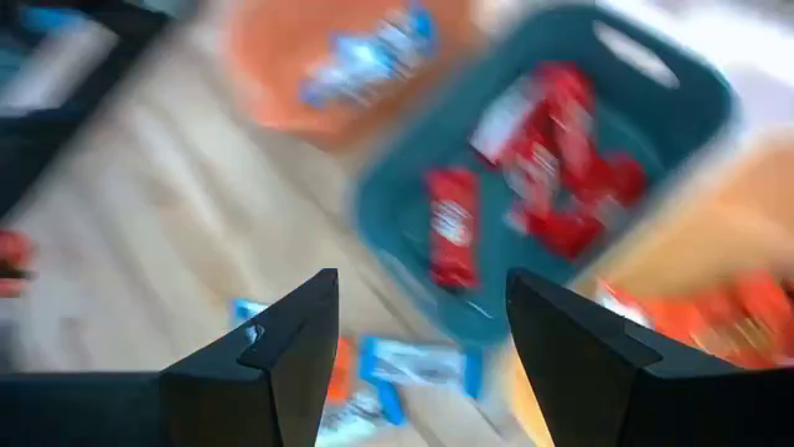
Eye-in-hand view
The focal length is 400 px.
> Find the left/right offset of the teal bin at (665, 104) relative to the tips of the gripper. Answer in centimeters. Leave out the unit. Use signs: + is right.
+15.7
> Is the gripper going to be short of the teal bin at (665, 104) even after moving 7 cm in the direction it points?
Yes.
